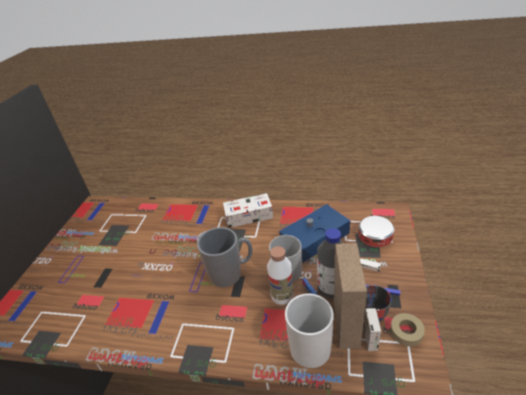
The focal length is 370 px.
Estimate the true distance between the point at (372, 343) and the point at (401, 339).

59 mm.

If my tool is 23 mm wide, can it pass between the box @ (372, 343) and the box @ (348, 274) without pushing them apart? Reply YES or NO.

NO.

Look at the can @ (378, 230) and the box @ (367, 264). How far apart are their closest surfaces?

57 mm.

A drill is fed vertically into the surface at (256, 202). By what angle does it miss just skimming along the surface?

90°.

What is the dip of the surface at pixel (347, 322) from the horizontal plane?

90°.

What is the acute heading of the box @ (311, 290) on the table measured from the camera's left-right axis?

63°.

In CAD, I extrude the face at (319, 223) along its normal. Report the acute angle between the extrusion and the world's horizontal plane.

90°.

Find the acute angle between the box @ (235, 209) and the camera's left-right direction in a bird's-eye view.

12°.

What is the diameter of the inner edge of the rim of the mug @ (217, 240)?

81 mm.

